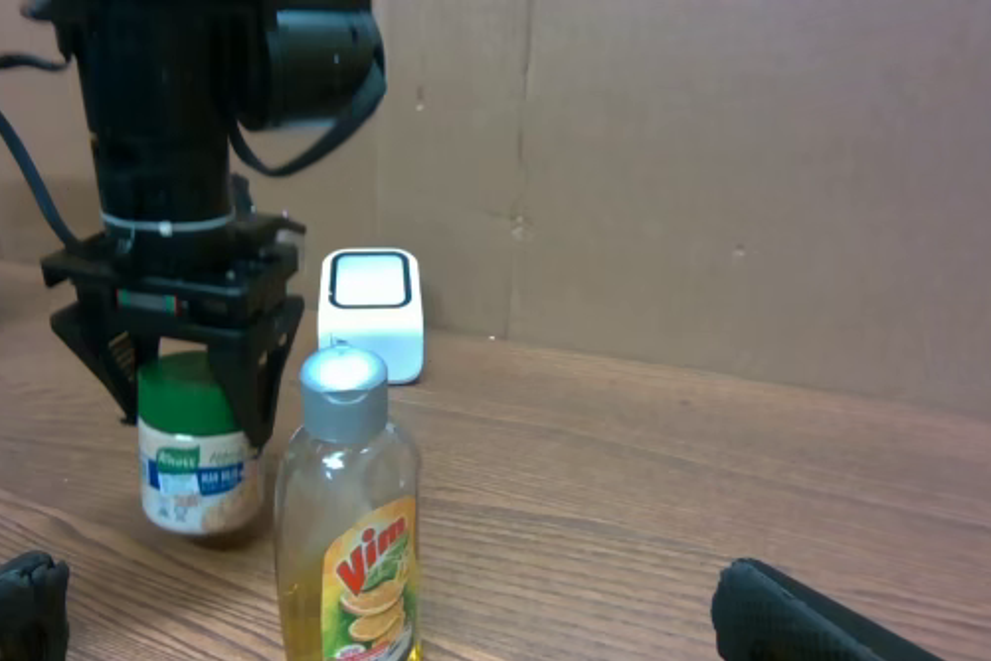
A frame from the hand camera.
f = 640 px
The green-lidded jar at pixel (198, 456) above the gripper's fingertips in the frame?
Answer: Yes.
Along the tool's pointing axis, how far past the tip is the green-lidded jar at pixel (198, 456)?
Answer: 19.6cm.
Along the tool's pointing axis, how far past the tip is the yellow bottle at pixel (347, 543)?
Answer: 11.1cm.
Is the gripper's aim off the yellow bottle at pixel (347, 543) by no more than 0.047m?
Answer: No.
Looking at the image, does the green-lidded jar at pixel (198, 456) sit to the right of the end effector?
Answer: No.
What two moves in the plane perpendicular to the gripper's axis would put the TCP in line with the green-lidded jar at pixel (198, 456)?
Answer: Left: 10.6cm and down: 10.8cm.
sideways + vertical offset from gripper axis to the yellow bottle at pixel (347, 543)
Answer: Left: 2.3cm and down: 8.8cm.
